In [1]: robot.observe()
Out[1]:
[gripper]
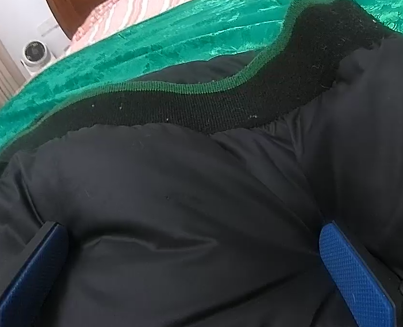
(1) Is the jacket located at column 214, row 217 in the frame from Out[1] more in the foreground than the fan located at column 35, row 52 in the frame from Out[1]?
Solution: Yes.
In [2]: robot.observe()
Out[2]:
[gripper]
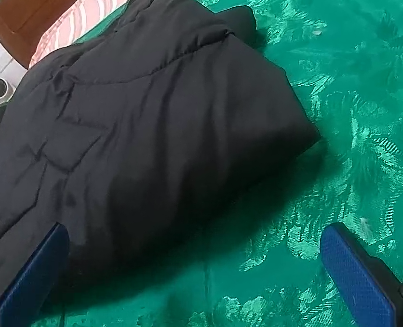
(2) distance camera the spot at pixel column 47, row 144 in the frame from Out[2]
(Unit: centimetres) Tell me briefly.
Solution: It's roughly 16.7 centimetres from the lens.
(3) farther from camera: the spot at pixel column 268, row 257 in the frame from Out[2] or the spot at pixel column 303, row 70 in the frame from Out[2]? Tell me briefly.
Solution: The spot at pixel column 303, row 70 in the frame from Out[2] is further.
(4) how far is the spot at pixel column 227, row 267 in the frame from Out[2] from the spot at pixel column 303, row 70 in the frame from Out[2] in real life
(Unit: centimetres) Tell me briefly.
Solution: Somewhere around 14.6 centimetres.
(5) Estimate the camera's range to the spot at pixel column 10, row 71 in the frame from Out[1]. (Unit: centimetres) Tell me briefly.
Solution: Somewhere near 210.0 centimetres.
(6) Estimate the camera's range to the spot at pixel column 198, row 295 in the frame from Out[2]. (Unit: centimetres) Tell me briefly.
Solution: 14.1 centimetres.
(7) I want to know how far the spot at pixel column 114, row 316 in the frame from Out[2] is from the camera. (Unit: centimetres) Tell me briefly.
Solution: Looks like 15.9 centimetres.
